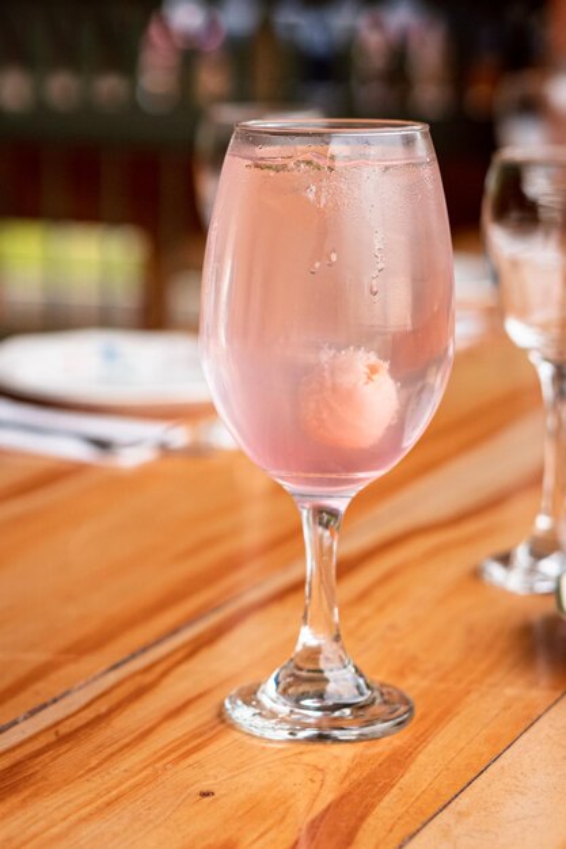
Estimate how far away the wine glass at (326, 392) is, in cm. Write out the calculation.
Endpoints: (326, 118), (326, 739)
True size ≈ 21.8 cm
Size in pixels = 739 - 118 = 621 px
Focal length ≈ 2430 px
Depth = focal length × true size / size in pixels = 2430 × 21.8 / 621 = 85.3 cm
